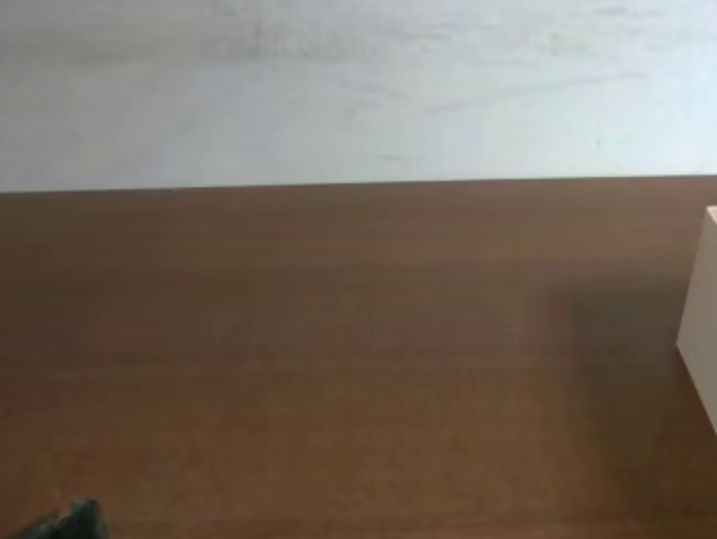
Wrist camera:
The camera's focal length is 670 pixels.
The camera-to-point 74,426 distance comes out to 14.7 inches.
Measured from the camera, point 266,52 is 23.0 inches away.
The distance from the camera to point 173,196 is 25.2 inches.
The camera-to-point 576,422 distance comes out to 13.3 inches.
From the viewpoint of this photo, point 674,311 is 16.3 inches away.
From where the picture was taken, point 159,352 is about 16.8 inches away.
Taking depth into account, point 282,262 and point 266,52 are 7.6 inches apart.
